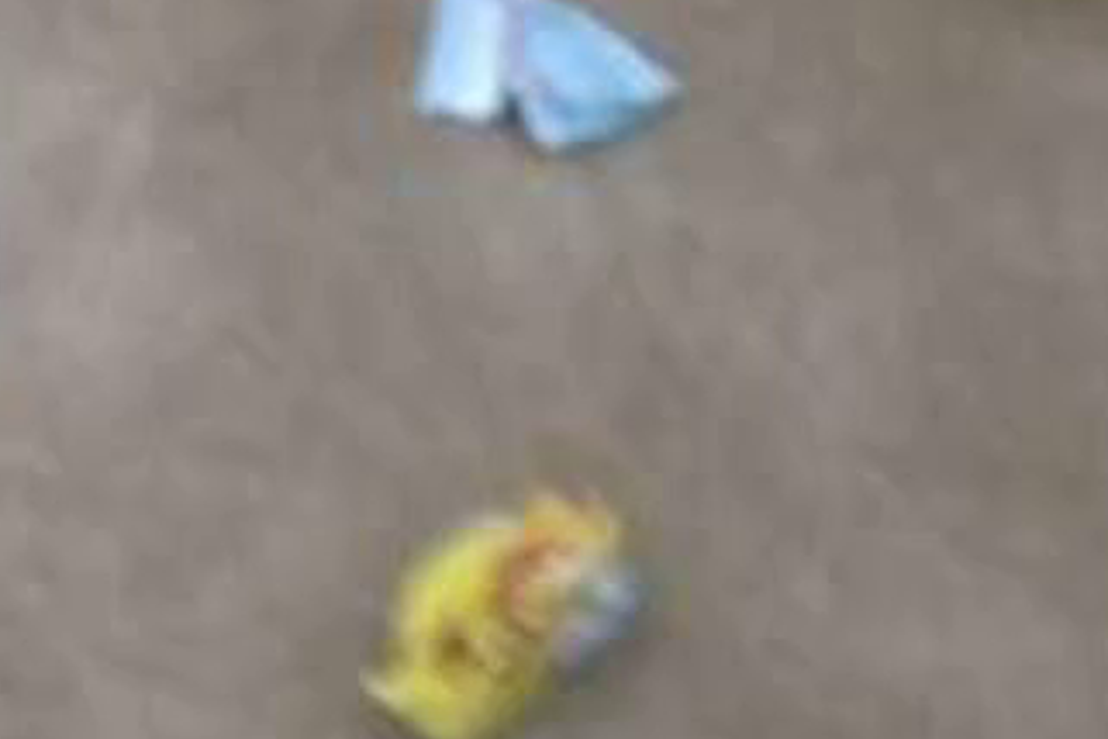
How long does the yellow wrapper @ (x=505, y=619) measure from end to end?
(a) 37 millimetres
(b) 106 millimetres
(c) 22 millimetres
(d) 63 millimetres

b

